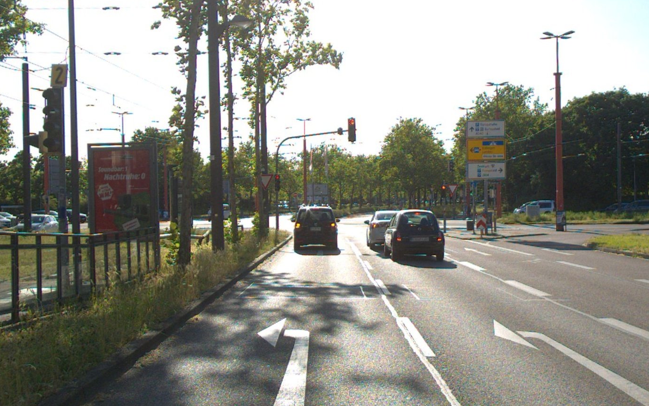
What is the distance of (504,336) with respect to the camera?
952 centimetres

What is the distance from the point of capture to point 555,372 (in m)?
7.44

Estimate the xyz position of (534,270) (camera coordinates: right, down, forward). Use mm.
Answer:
(5490, 1683, 19757)

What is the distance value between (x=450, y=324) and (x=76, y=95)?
636cm

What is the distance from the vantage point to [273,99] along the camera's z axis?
111ft

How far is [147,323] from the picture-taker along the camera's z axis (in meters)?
9.24

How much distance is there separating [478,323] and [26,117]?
108 feet

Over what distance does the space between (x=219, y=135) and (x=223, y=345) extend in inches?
469

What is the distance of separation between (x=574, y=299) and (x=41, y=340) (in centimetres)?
926

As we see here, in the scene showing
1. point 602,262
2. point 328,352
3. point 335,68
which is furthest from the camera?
point 335,68

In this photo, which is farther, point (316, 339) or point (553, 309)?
point (553, 309)

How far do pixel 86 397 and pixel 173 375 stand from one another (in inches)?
53.1

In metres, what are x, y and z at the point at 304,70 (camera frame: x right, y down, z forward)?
(-0.83, -5.23, 31.73)

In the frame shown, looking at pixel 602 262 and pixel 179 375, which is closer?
pixel 179 375

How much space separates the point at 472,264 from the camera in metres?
22.0

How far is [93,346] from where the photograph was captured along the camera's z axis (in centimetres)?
722

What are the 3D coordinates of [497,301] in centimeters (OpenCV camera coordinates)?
(301, 164, 1317)

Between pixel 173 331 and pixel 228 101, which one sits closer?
pixel 173 331

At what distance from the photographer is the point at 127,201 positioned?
1613 cm

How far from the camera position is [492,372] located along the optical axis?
7.42 m

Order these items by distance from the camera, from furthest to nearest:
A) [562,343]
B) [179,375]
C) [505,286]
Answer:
[505,286] > [562,343] > [179,375]

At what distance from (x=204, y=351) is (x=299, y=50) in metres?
26.0

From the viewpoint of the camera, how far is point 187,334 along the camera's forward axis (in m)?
9.55
